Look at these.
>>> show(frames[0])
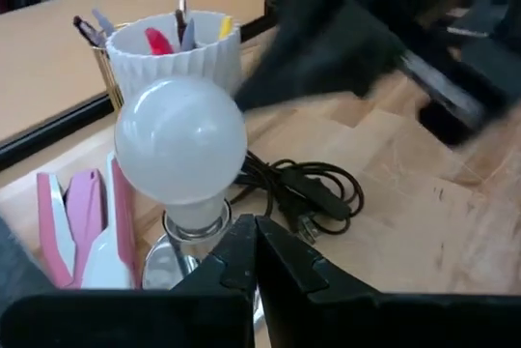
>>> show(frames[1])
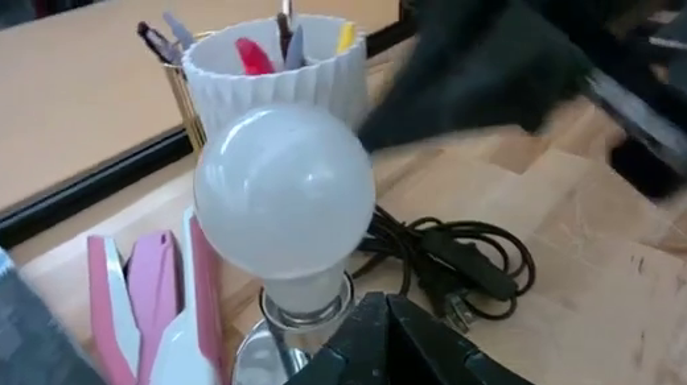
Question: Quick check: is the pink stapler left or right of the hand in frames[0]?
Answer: Left.

